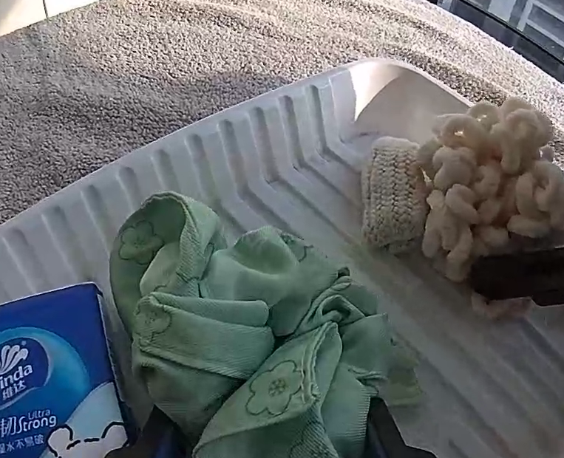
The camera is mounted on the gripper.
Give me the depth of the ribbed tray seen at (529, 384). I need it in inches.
Somewhere near 5.6 inches.
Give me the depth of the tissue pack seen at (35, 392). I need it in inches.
Somewhere near 3.9 inches.
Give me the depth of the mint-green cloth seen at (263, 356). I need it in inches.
Somewhere near 4.1 inches.
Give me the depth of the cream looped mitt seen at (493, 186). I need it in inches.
Somewhere near 5.9 inches.
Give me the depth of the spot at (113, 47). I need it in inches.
Somewhere near 10.6 inches.
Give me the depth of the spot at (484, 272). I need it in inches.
Somewhere near 6.0 inches.
